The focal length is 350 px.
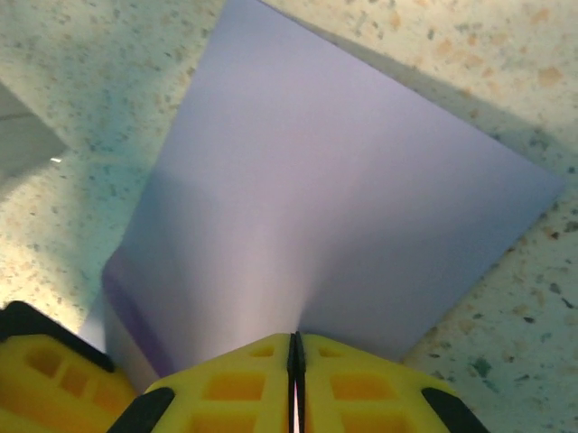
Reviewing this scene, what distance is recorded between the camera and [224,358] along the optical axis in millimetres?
75

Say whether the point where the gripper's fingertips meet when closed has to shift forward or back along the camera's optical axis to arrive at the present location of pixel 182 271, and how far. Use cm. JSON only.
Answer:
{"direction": "forward", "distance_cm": 2.8}

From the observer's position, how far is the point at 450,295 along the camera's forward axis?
0.259 ft

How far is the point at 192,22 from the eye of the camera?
108 mm

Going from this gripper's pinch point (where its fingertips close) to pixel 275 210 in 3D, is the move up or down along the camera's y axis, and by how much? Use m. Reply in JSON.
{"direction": "up", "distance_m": 0.037}

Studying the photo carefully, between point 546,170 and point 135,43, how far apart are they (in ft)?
0.418

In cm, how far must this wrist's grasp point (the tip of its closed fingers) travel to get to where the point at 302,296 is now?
1.5

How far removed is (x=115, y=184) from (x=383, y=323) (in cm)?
10.9

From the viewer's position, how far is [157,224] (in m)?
0.125

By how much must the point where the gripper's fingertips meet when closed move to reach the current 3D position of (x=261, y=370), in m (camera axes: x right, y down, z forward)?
(-0.007, -0.005, -0.023)

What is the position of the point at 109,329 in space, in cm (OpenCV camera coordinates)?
(-7.5, 4.5, 14.5)

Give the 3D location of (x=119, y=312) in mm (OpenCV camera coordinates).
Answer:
(-69, 37, 141)

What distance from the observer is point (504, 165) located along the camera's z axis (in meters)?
0.072

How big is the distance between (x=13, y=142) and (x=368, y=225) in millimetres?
75

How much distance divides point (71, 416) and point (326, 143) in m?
0.102

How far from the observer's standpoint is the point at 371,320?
89 mm

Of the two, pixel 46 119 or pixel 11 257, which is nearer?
pixel 46 119

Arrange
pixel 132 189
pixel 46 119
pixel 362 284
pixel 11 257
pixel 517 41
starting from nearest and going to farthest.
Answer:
1. pixel 517 41
2. pixel 362 284
3. pixel 132 189
4. pixel 46 119
5. pixel 11 257

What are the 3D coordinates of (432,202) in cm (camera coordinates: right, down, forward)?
(3.2, -0.4, 7.9)

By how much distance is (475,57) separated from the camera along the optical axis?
2.85 inches

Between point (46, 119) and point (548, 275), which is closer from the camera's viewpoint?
point (548, 275)

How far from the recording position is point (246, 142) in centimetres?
10.3

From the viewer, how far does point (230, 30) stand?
0.334ft

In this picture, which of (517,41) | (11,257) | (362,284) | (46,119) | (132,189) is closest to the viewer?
(517,41)

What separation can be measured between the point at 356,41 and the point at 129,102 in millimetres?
85

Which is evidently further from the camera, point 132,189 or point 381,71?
point 132,189

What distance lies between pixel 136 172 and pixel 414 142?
96 mm
